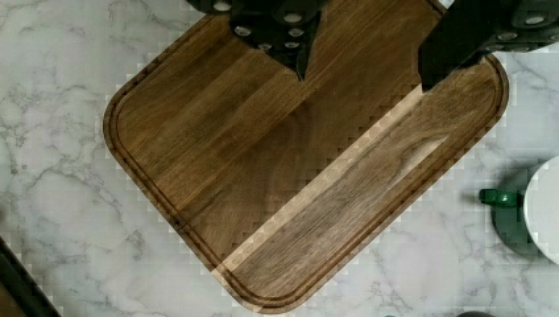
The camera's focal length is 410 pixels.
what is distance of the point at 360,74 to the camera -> Depth: 46.3 cm.
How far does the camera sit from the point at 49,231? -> I'd say 45.8 cm.
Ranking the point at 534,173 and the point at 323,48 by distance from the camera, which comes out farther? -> Probably the point at 323,48.
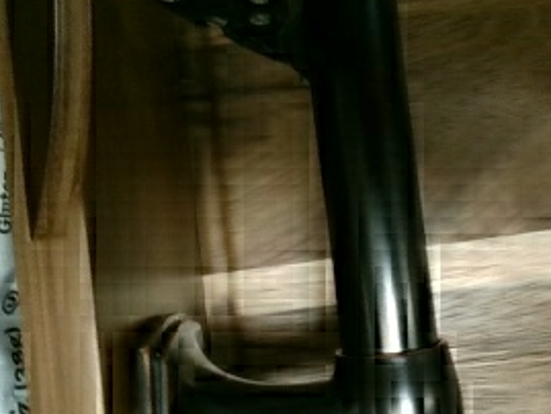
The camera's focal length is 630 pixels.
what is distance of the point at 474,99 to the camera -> Depth: 19.7 cm.
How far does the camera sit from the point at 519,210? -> I'd say 19.5 cm.
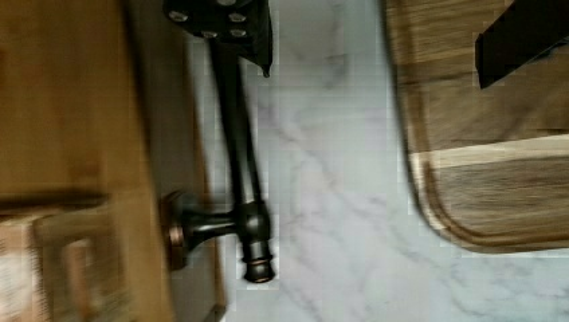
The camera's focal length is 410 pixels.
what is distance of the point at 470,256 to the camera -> Depth: 35.2 cm.
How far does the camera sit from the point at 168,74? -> I'd say 30.3 cm.
